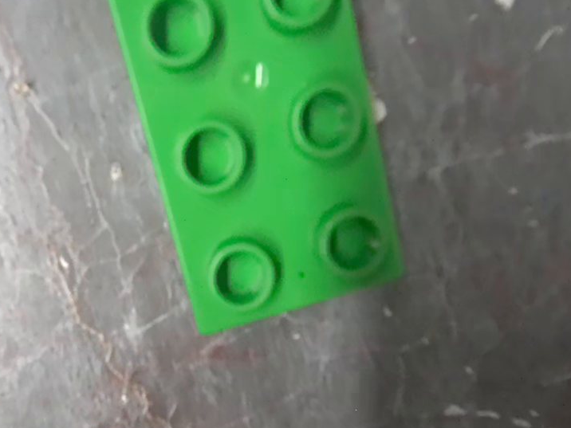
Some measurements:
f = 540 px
Where along the depth axis is the spot at pixel (477, 426), counting from the camera? No need to be exact. 4 in.
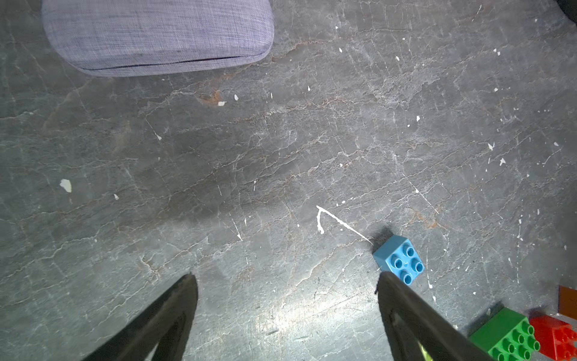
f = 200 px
Where along the depth axis is the spot at pixel (222, 278), counting from the camera? No need to be exact. 7 in.
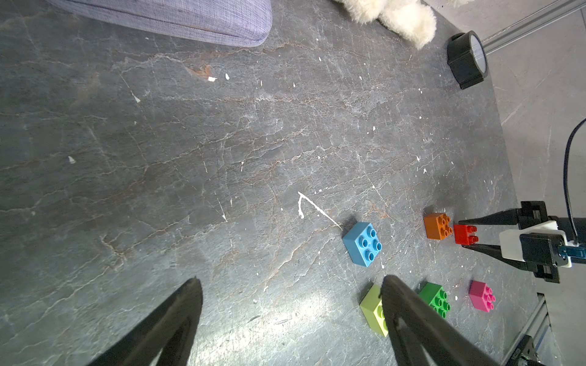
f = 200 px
Where along the depth axis is the spot at pixel (135, 25), counting from the camera? No need to be exact. 6 in.
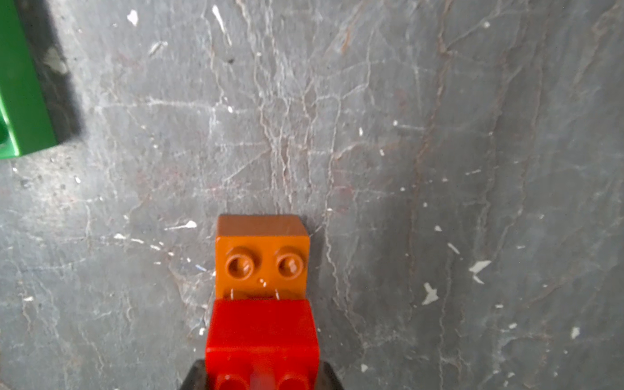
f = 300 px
Where along the depth axis is the spot at pixel (561, 269), counting from the camera? No need to be exact. 6 in.
